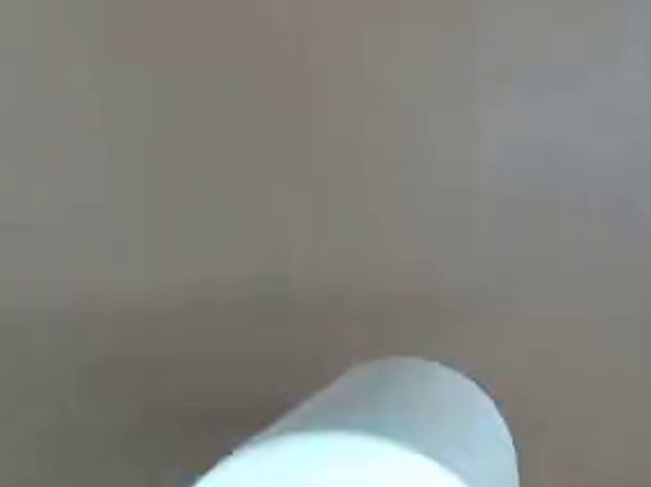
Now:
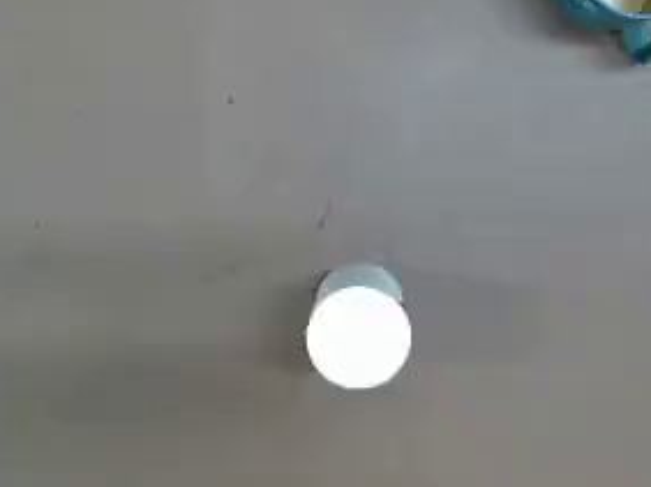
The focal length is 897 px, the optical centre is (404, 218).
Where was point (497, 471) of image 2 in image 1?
out of view
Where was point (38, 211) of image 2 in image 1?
[266, 225]
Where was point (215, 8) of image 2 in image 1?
out of view
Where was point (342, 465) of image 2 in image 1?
out of view
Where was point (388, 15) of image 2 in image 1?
out of view
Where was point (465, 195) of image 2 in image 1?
out of view
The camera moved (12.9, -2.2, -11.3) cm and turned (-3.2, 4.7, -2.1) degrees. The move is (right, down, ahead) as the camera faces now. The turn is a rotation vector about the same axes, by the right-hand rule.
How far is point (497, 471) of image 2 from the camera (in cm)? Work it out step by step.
In image 1: out of view, so can't triangulate
Depth ≈ 62.1 cm
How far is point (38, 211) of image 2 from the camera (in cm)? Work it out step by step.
In image 1: (266, 225)
Lens distortion: small
With the camera's turn undone = (266, 225) rotated by (3.2, -4.7, 2.1) degrees = (190, 168)
Disparity in x = 190 − 38 = 152 px
Pixels from centre = 190 − 404 = -214 px
Depth = (focal length × move right − pixels from centre × move ahead) / disparity = (897 × 12.9 − (-214) × (-11.3)) / 152 = (11571.3 − 2418.2) / 152 = 9153.1 / 152 = 60.2 cm
